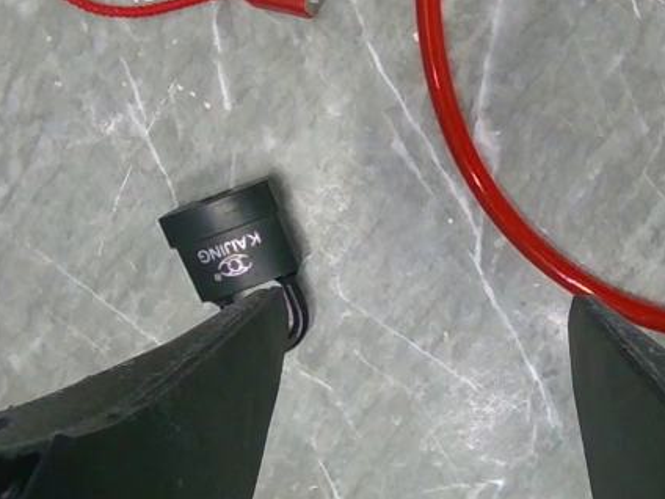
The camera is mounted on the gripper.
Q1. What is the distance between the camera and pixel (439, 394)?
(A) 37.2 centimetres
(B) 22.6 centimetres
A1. A

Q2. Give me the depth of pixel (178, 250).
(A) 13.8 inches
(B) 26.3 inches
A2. A

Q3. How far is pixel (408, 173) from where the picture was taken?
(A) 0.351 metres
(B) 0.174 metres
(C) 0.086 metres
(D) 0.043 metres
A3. A

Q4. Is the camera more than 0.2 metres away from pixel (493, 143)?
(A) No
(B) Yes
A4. B

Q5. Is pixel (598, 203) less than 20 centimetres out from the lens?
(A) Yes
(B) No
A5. B

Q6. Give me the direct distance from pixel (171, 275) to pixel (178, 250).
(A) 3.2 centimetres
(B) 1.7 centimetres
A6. A

